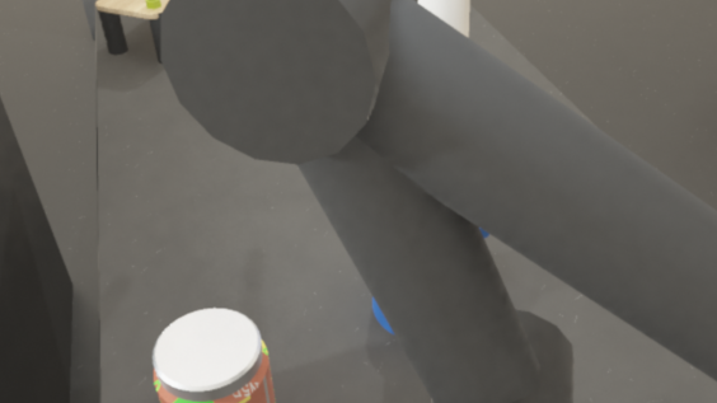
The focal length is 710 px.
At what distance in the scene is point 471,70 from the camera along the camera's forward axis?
24.9 cm

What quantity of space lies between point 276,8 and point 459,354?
17.3cm

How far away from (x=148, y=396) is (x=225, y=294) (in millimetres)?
119

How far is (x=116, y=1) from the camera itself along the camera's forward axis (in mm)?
982

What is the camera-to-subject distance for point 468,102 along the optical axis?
0.25 metres

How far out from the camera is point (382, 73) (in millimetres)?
238

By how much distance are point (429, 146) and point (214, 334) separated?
0.904 ft

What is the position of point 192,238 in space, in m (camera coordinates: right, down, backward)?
(-0.163, 0.036, -0.701)

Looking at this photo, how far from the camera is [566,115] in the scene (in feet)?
0.86

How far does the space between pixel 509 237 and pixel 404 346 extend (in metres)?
0.09

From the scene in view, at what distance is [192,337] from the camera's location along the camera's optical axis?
472 millimetres

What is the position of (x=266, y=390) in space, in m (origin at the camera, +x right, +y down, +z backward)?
(-0.062, 0.128, -0.478)

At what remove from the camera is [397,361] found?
22.59 inches

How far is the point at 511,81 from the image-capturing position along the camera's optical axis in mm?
255

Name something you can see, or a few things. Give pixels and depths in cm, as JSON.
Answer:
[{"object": "jar", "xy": [216, 389], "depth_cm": 44.2}]
